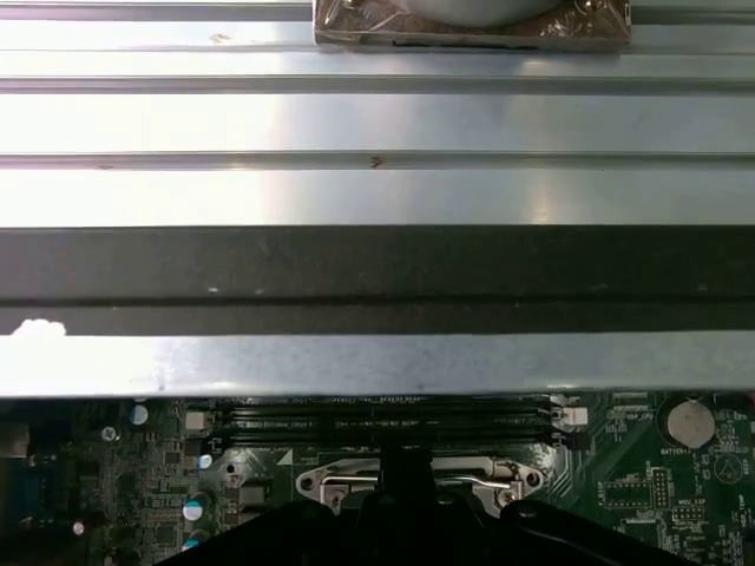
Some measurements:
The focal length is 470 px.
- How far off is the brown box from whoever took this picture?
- About 23.3 centimetres.
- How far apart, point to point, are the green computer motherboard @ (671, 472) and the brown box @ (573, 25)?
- About 21.5 centimetres.
